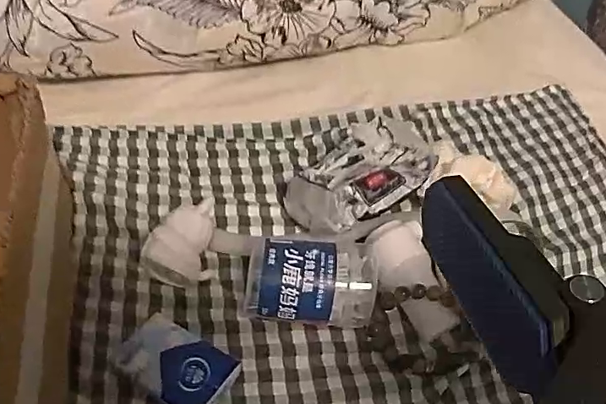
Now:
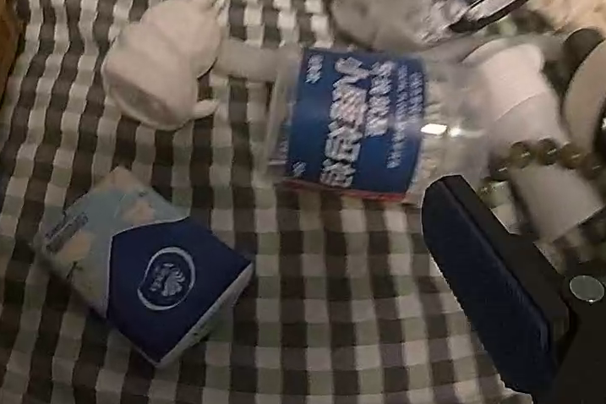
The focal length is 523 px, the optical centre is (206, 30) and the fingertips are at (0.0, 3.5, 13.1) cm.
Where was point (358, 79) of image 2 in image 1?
[297, 261]
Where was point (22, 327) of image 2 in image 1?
out of view
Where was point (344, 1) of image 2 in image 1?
[291, 198]
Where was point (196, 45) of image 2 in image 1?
[199, 237]
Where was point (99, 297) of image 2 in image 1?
[156, 387]
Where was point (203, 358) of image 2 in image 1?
out of view
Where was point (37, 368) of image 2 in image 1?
out of view
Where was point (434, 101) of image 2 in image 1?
[342, 269]
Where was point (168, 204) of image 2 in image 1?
[188, 333]
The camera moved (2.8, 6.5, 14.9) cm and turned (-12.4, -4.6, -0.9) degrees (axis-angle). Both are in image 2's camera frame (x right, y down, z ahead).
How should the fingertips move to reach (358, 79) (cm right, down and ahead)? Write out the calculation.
Same point in image 1: (297, 261)
Lens distortion: too large to triangulate
Depth by eye ≈ 19.1 cm
Right of the camera ≈ 5.8 cm
Down from the camera ≈ 1.8 cm
Offset = (right, down, depth) − fingertips = (5.8, 1.8, 19.1) − (0.0, 3.5, 13.1) = (5.8, -1.7, 6.0) cm
Would the fingertips close on that exact spot? no
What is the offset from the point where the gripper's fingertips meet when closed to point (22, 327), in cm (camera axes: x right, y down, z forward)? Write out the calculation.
Same point in image 1: out of view, so can't triangulate
Depth by eye ≈ 17.2 cm
Right of the camera ≈ -7.2 cm
Down from the camera ≈ 11.6 cm
Offset = (right, down, depth) − fingertips = (-7.2, 11.6, 17.2) − (0.0, 3.5, 13.1) = (-7.2, 8.1, 4.1) cm
Would the fingertips close on that exact spot? no
